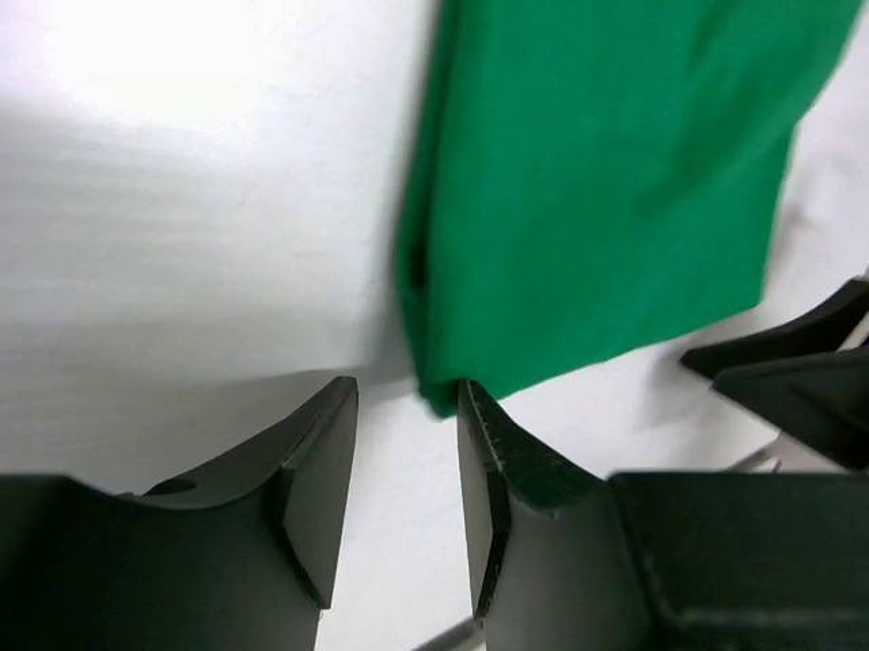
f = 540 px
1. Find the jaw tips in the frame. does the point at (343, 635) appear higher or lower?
The point at (343, 635) is lower in the frame.
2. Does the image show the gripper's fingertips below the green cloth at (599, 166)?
Yes.
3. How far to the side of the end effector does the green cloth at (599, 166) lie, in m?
0.07 m right to line up with the green cloth at (599, 166).
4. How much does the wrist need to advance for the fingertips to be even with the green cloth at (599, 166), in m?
That'd be 0.08 m.
